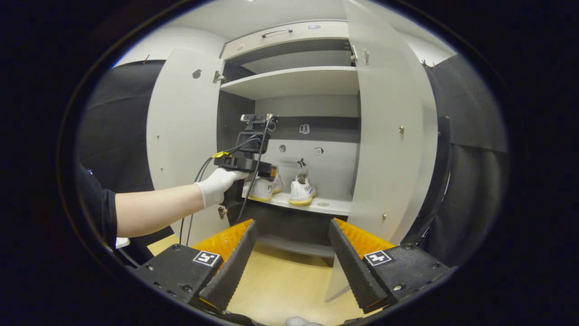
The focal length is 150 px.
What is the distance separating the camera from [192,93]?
324mm

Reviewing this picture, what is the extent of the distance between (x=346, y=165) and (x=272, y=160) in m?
0.361

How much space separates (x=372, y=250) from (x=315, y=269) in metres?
0.537

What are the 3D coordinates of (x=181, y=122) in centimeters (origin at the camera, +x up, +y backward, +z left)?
(15.0, -32.3, 32.6)

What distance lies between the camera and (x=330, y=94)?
556mm

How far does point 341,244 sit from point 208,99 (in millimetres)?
556

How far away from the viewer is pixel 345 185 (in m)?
0.633

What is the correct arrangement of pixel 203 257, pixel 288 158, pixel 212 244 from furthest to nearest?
pixel 288 158 → pixel 212 244 → pixel 203 257

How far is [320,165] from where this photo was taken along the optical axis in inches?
25.76

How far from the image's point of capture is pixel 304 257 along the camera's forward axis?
51.4 cm

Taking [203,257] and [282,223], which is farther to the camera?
[282,223]

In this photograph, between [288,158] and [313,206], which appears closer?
[313,206]

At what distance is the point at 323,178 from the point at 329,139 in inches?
8.12

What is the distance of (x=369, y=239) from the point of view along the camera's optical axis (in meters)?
0.094

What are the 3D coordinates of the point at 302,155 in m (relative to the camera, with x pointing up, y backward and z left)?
(0.057, -0.670, -0.055)

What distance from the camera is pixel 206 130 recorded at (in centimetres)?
42.1

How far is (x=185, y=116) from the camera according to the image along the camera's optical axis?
1.083 ft

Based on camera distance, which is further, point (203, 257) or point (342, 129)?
point (342, 129)

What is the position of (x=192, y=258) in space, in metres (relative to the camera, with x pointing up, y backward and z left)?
(-0.066, -0.058, 0.063)

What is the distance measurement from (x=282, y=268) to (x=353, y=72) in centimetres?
80.7

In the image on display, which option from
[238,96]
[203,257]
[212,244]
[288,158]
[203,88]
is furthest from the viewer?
[288,158]

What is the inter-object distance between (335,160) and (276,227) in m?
0.423

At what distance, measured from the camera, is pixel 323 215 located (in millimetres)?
682
